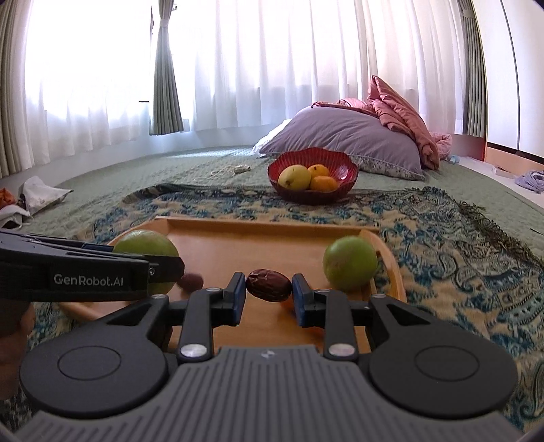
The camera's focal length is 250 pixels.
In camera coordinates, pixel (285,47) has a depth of 4.6 ft.
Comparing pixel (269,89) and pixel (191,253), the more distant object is pixel (269,89).
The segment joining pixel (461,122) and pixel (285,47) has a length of 4.3 ft.
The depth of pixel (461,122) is 4.2 ft.
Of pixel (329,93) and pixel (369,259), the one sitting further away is pixel (329,93).
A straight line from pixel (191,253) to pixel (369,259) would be 0.8 ft long.
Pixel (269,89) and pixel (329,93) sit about 1.3 ft from each other.
